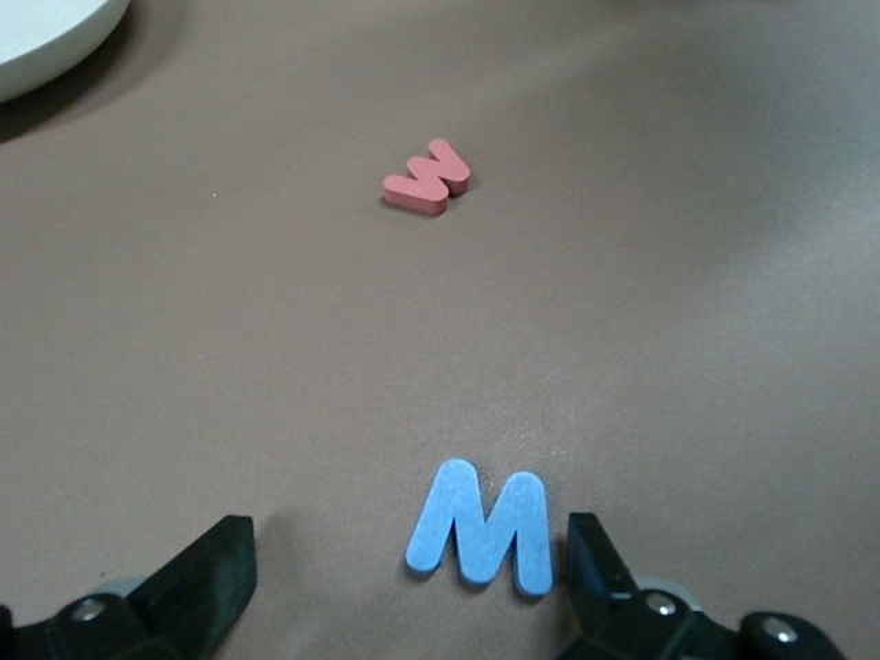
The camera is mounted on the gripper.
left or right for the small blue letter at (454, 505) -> right
